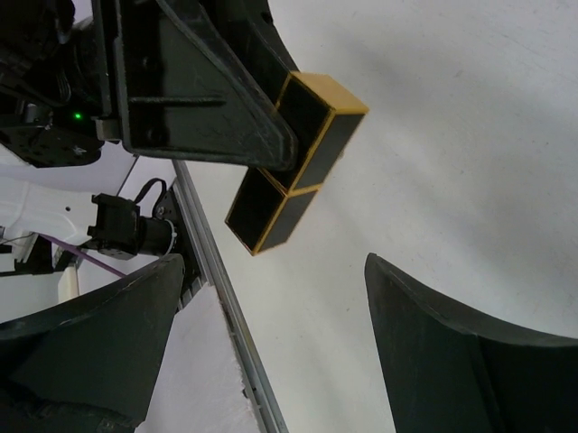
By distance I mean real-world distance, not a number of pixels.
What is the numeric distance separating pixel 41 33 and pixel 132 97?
8.9 cm

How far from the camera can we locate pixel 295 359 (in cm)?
37.2

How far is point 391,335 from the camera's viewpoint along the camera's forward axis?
0.111 metres

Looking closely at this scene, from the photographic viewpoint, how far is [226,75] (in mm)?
127

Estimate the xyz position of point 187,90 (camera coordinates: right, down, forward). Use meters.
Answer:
(-0.042, -0.054, 0.144)

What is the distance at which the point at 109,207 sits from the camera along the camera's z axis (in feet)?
1.650

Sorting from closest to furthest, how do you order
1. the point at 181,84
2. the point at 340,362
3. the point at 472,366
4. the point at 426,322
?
the point at 472,366, the point at 426,322, the point at 181,84, the point at 340,362

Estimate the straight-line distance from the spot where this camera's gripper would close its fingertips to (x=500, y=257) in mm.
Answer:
192

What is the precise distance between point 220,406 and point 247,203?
388 mm

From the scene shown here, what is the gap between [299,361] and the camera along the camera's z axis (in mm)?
368

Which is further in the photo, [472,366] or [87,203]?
[87,203]

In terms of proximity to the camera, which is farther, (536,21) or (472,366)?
(536,21)

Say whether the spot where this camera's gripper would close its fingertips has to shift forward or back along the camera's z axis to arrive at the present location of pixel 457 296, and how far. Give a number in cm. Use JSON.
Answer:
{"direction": "forward", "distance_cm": 12.2}

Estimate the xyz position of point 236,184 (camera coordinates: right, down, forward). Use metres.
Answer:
(-0.077, -0.054, 0.510)

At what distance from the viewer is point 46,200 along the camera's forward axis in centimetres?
44.1

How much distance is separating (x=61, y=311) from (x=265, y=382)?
0.354m

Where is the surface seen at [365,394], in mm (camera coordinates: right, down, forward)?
(67, 152, 309)

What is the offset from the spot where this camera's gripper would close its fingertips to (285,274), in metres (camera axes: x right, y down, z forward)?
(0.002, 0.044, 0.257)

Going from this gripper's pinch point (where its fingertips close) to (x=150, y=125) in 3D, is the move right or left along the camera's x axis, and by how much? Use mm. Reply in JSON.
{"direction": "left", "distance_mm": 56}

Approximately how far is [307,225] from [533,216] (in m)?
0.213

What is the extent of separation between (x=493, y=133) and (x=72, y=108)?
306 mm

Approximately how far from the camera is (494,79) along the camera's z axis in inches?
11.07

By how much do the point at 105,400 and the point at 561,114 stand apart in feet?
1.011

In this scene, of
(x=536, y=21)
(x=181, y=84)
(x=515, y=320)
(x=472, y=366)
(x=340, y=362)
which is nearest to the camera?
(x=472, y=366)

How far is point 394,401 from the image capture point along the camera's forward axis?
10.8 cm

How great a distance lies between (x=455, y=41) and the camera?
311 millimetres
